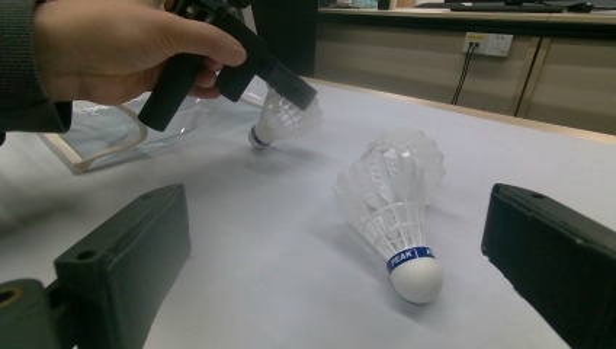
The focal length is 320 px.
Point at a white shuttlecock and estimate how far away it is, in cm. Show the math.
Position in the image: (285, 121)
Opposite edges: (260, 117), (312, 129)
Size in the image = sqrt((312 - 260)^2 + (129 - 117)^2) = 53 px
Actual size ≈ 5.2 cm
Distance from the camera = focal length * actual size / size in the image = 320 * 5.2 / 53 = 31.4 cm
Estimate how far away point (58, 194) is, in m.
0.26
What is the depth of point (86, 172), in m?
0.29
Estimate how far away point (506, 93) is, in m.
1.36
